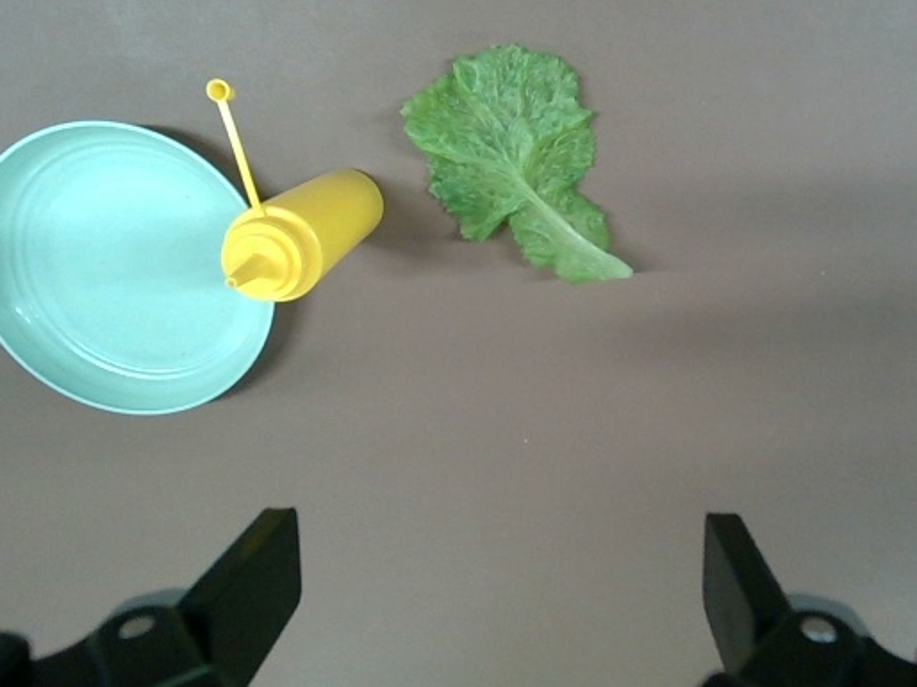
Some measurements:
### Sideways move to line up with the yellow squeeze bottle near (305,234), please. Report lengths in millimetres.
Left by 106 mm

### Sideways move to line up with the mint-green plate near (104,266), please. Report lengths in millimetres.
Left by 292 mm

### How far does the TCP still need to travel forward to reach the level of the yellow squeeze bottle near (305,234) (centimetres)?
17.5 cm

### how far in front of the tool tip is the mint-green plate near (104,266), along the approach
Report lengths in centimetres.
30.9 cm

